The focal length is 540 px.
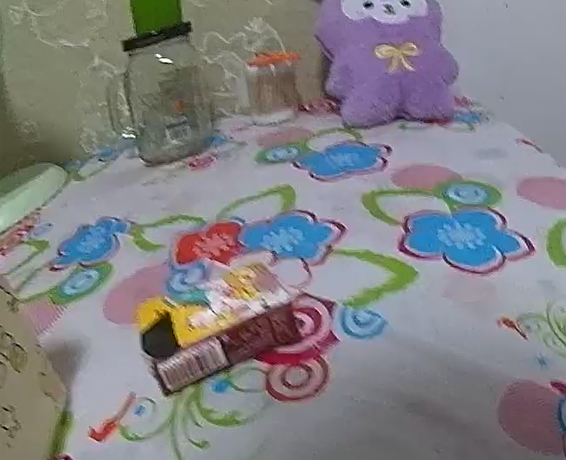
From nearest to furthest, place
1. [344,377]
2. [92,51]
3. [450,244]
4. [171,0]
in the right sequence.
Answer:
[344,377] → [450,244] → [171,0] → [92,51]

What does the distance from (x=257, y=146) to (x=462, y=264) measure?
30.3 centimetres

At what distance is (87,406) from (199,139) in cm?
35.8

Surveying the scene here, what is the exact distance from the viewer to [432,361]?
0.743 ft

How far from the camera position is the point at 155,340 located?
0.25 metres

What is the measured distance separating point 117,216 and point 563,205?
35.9cm

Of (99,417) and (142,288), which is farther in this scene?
(142,288)

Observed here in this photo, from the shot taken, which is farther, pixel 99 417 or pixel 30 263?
pixel 30 263

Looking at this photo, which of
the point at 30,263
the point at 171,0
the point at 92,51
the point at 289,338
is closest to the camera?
the point at 289,338

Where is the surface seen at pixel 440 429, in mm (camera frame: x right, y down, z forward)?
(61, 78, 191)

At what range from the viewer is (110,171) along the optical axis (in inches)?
23.40

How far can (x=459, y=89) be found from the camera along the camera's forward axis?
686 mm

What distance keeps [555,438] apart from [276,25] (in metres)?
0.59

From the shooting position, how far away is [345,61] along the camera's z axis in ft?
1.80

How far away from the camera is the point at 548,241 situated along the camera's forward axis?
0.30m

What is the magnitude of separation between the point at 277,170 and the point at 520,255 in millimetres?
240

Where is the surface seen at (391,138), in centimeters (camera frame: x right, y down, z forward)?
(9.8, -9.0, 50.7)

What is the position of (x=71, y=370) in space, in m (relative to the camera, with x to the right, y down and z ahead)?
(-0.122, 0.068, 0.281)

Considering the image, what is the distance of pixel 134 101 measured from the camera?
0.53m

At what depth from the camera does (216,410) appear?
22.8 centimetres

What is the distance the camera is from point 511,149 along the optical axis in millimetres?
453

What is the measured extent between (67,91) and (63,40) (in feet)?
0.23

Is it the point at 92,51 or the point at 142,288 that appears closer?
the point at 142,288
